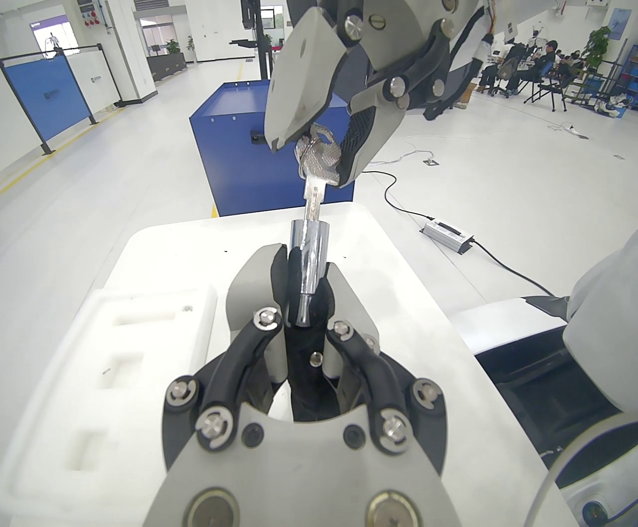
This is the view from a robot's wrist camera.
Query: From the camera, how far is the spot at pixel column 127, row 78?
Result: 437.8cm
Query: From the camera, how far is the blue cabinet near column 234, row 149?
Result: 57.8cm
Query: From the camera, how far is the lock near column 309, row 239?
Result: 11.2cm
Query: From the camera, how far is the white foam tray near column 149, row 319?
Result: 36.0cm
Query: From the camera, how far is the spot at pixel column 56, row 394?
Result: 27.1cm
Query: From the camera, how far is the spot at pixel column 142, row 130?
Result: 333.3cm
